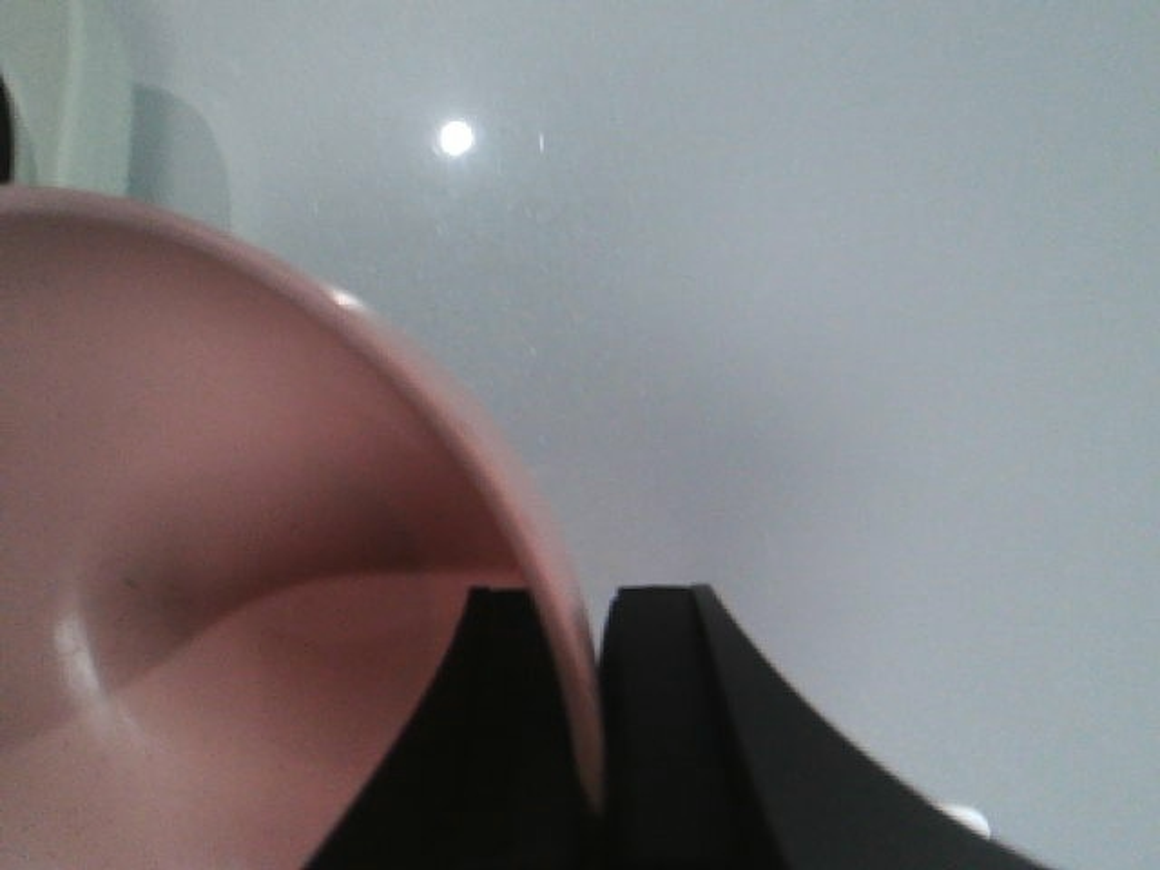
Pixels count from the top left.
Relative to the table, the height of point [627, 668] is 17.8 centimetres.
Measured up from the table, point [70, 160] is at 5.7 centimetres.
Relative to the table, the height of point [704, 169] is 0.0 centimetres.
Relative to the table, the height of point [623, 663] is 17.7 centimetres.
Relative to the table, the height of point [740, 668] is 18.0 centimetres.
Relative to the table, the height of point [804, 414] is 0.0 centimetres.
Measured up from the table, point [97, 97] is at 4.8 centimetres.
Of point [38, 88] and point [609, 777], point [609, 777] is higher.
